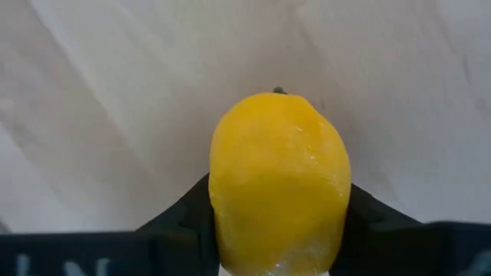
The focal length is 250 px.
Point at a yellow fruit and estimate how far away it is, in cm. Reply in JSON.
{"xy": [280, 175], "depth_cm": 6.6}
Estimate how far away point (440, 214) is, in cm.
9.8
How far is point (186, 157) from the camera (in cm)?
10.7
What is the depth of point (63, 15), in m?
0.105
